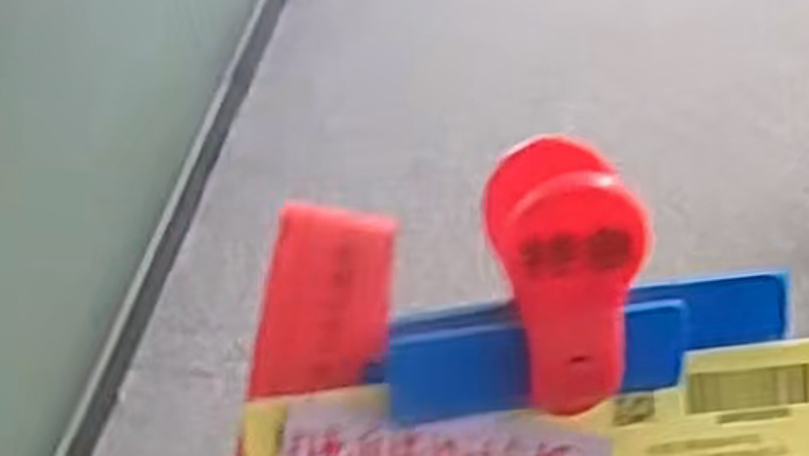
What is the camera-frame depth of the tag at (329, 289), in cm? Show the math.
Edge pixels: (336, 207), (304, 394)
Physical span across the line of sight ~ 4.1 cm
Span in the image = sqrt((336 - 304)**2 + (394 - 207)**2) = 190 px
Focal length ~ 1220 px
Depth = focal length * physical span / span in the image = 1220 * 4.1 / 190 = 26.3 cm
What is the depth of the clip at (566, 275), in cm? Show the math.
Edge pixels: (541, 135), (612, 396)
Physical span across the line of sight ~ 5.8 cm
Span in the image = sqrt((612 - 541)**2 + (396 - 135)**2) = 270 px
Depth = focal length * physical span / span in the image = 1220 * 5.8 / 270 = 26.2 cm
